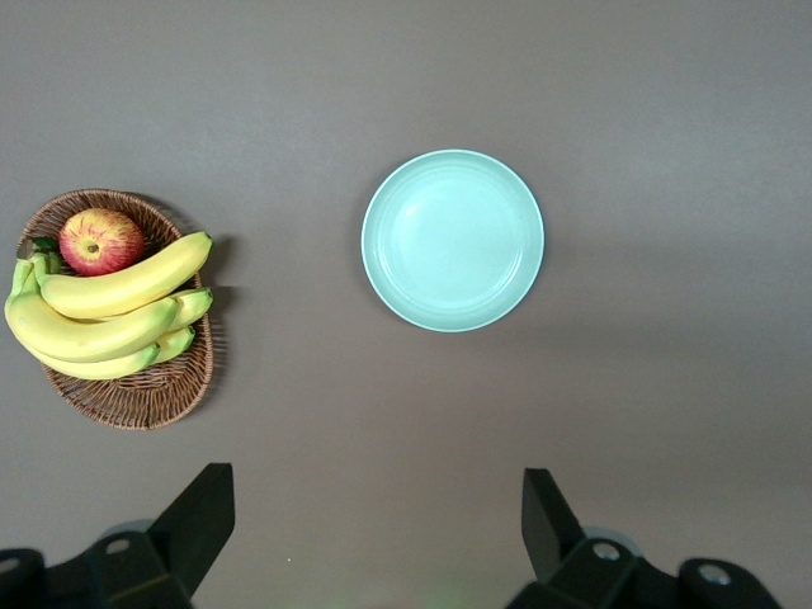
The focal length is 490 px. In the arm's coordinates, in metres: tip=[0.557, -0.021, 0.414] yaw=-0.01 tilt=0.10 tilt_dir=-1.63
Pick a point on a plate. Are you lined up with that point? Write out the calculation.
Plate: pixel (452, 234)
Going straight down, the gripper lands at: (402, 298)
Error right in the picture ≈ 0.056 m
Error up in the picture ≈ 0.072 m
Picture right, in the arm's axes = (cos(yaw), sin(yaw)) = (cos(-0.01), sin(-0.01)) = (1.000, -0.010)
Picture up, in the arm's axes = (-sin(yaw), cos(yaw)) = (0.010, 1.000)
Move = error right · picture right + error up · picture up = 0.056 · (1.000, -0.010) + 0.072 · (0.010, 1.000) = (0.057, 0.071) m
Target = tip + move = (0.557, -0.021) + (0.057, 0.071) = (0.614, 0.050) m
Distance to move = √(0.057² + 0.071²) = 0.091 m
Lined up (within 0.02 m)? 0.091 ≥ 0.02, so no
